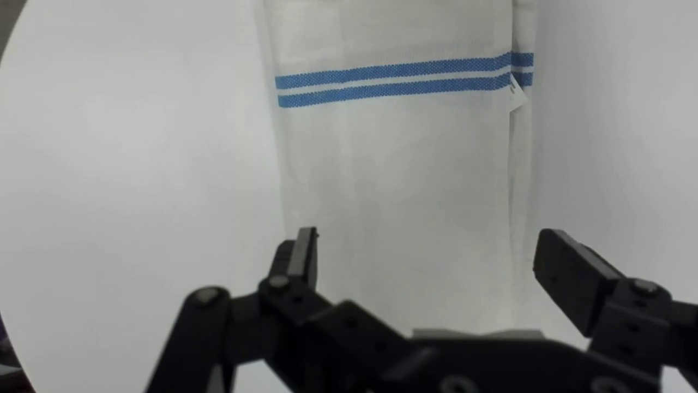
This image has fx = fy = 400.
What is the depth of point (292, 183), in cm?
36.8
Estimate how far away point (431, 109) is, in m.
0.33
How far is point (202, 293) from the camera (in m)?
0.10
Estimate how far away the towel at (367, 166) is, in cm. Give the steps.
Physical size ~ 20.4 cm
Edges: (281, 166), (516, 166)
Size in pixels = 516 - 281 = 235 px
Depth = focal length * physical size / size in pixels = 400 * 20.4 / 235 = 34.7 cm
